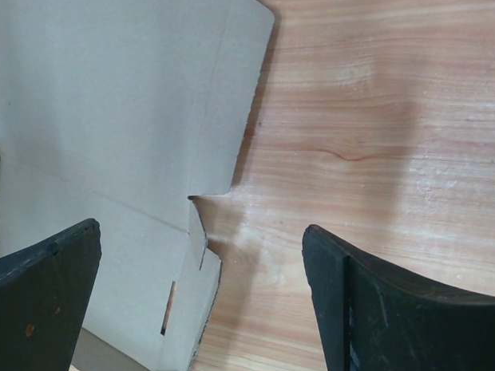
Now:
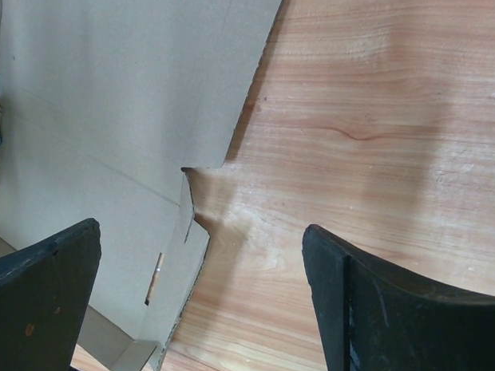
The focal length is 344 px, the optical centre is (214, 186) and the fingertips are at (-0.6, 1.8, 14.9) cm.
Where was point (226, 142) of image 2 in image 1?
[230, 168]
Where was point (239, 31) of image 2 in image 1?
[233, 63]
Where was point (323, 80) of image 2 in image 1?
[314, 105]
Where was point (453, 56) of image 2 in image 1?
[433, 83]
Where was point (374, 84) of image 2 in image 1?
[361, 109]
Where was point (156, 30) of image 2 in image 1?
[152, 66]
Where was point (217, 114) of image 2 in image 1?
[219, 142]
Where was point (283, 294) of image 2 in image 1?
[288, 308]
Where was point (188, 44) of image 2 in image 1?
[184, 76]
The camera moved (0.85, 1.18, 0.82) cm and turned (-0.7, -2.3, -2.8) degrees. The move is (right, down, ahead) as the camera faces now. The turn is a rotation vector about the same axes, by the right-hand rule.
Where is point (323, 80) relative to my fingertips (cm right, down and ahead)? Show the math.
In image 1: (314, 105)
Lens distortion: small
With the camera's turn undone = (314, 105) rotated by (0.7, 2.3, 2.8) degrees = (333, 105)
Disparity in y = 105 - 80 = 25 px
Pixels from centre = 105 - 186 = -81 px
Depth = (focal length * move down - pixels from centre * move ahead) / disparity = (344 * 1.18 - (-81) * 0.82) / 25 = (405.92 - (-66.42)) / 25 = 472.34 / 25 = 18.9 cm
Right of the camera = (x - centre x) * depth / focal length = (323 - 214) * 18.9 / 344 = 6.0 cm
Down from the camera = (y - centre y) * depth / focal length = (80 - 186) * 18.9 / 344 = -5.8 cm
From the fingertips = (right, down, depth) - fingertips = (6.0, -5.8, 18.9) - (-0.6, 1.8, 14.9) = (6.6, -7.6, 4.0) cm
Is that point where the fingertips would close? no
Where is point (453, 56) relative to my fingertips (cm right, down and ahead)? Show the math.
In image 1: (433, 83)
Lens distortion: small
With the camera's turn undone = (433, 83) rotated by (0.7, 2.3, 2.8) degrees = (459, 87)
Disparity in y = 87 - 56 = 31 px
Pixels from centre = 87 - 186 = -99 px
Depth = (focal length * move down - pixels from centre * move ahead) / disparity = (344 * 1.18 - (-99) * 0.82) / 31 = (405.92 - (-81.18)) / 31 = 487.1 / 31 = 15.7 cm
Right of the camera ~ 11.1 cm
Down from the camera ~ -6.0 cm
From the fingertips = (right, down, depth) - fingertips = (11.1, -6.0, 15.7) - (-0.6, 1.8, 14.9) = (11.7, -7.8, 0.8) cm
Is that point where the fingertips would close? no
